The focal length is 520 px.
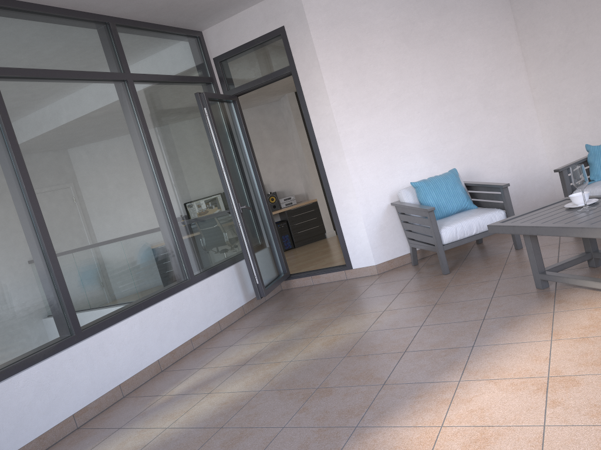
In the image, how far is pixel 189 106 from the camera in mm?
5107

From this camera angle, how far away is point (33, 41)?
3.73 meters

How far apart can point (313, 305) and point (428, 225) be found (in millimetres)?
1245

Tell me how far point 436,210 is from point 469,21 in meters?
2.15

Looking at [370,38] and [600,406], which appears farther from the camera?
[370,38]

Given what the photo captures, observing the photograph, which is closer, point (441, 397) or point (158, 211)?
point (441, 397)

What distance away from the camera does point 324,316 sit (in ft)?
14.1

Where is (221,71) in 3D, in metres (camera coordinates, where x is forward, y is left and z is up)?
(5.49, 0.83, 1.62)

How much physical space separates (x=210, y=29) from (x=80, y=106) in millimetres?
1996

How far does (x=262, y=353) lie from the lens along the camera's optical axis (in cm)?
381

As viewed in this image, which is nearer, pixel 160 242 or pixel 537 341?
pixel 537 341

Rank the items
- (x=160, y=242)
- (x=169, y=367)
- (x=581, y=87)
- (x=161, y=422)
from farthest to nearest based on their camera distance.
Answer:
(x=581, y=87)
(x=160, y=242)
(x=169, y=367)
(x=161, y=422)

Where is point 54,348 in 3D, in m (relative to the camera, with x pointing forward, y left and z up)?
(3.38, 1.60, -0.80)

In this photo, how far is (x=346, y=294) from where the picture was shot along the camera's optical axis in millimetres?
4775

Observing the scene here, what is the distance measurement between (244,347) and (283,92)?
19.6 feet

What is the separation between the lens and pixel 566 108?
17.4 feet

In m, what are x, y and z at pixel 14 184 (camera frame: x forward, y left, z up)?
(3.40, 1.87, 0.27)

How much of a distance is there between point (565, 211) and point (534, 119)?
2.67 m

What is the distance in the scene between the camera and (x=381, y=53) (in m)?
5.15

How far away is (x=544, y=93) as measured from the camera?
5.49 m

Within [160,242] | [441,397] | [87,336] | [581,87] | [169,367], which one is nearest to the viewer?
[441,397]

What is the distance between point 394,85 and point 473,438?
388cm

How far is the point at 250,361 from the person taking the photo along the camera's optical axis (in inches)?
145
